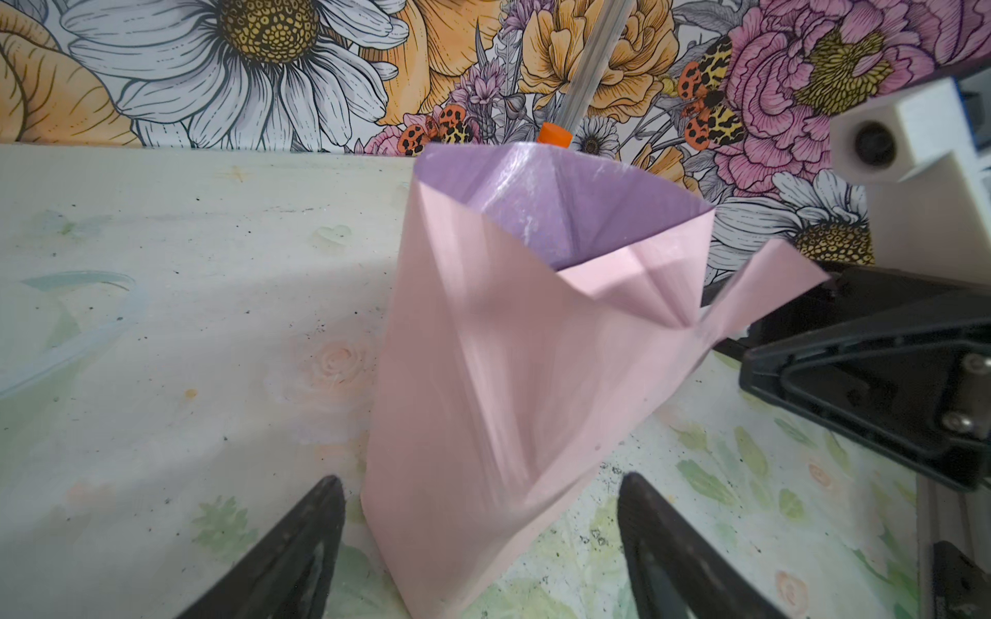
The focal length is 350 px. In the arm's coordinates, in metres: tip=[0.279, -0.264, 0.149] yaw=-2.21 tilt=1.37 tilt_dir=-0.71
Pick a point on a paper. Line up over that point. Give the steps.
Paper: at (510, 375)
Spot straight below the gripper: below the picture
Gap right in the picture ~ -0.001 m
Gap up in the picture ~ 0.016 m
Picture right, in the arm's axes = (cos(yaw), sin(yaw)) = (cos(-2.21), sin(-2.21)) = (-0.597, -0.803)
Picture up, in the arm's axes = (-sin(yaw), cos(yaw)) = (0.803, -0.597)
Move = gap right * picture right + gap up * picture up = -0.001 * (-0.597, -0.803) + 0.016 * (0.803, -0.597) = (0.013, -0.009) m
New position = tip + move = (0.279, -0.264) + (0.013, -0.009) = (0.292, -0.273) m
Length of the move = sqrt(0.013**2 + (-0.009)**2) = 0.016 m
Lined up to begin with (within 0.02 m)? 0.016 < 0.02, so yes
